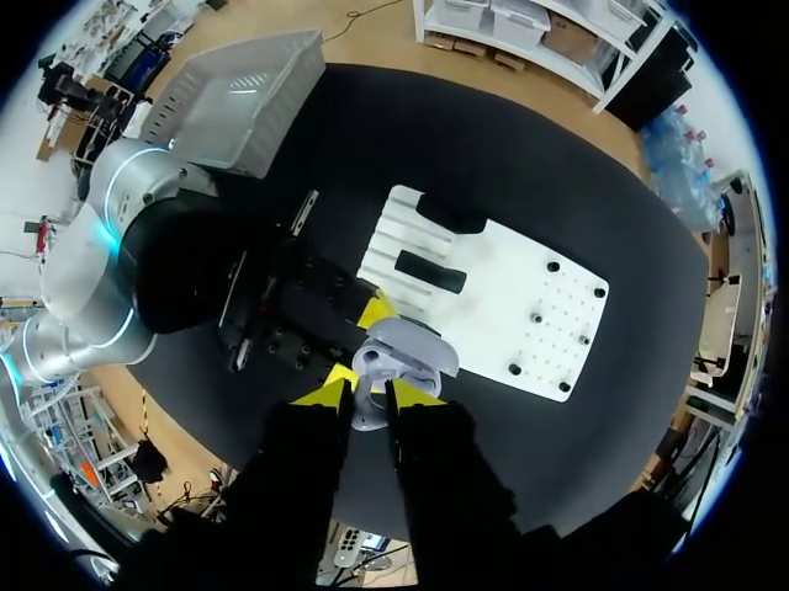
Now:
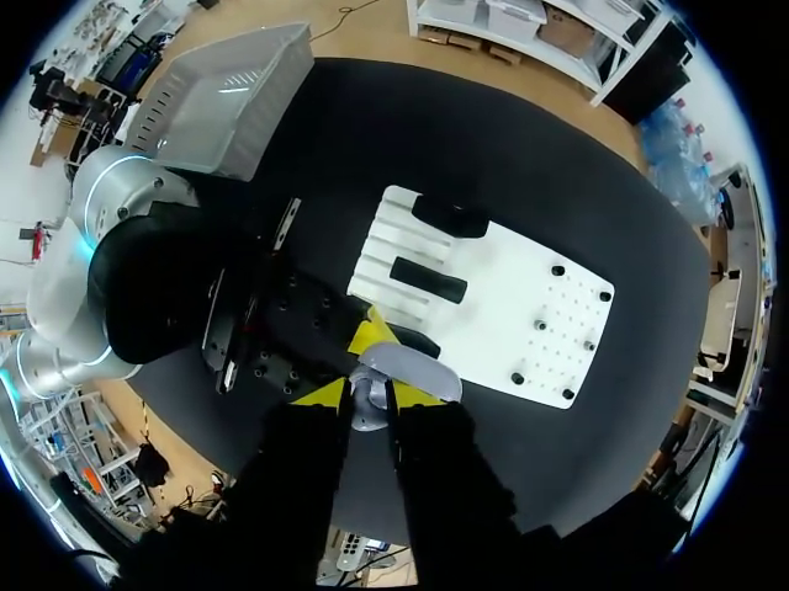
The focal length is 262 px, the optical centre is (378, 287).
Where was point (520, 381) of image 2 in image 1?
[517, 371]
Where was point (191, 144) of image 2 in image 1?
[205, 142]
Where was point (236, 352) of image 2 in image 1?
[250, 330]
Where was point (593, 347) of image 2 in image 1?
[588, 342]
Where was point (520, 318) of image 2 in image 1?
[518, 311]
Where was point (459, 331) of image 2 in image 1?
[459, 322]
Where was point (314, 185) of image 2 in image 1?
[325, 184]
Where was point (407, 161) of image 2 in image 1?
[412, 163]
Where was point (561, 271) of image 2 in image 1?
[556, 267]
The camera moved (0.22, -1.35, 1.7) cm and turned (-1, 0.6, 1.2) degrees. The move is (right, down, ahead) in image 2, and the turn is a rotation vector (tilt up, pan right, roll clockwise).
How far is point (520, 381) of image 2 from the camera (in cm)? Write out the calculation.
In image 1: (517, 371)
Lens distortion: too large to triangulate
Depth by eye: about 22.8 cm
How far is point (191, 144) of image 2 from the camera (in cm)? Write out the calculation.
In image 1: (205, 142)
Lens distortion: too large to triangulate
Depth by eye: about 29.3 cm
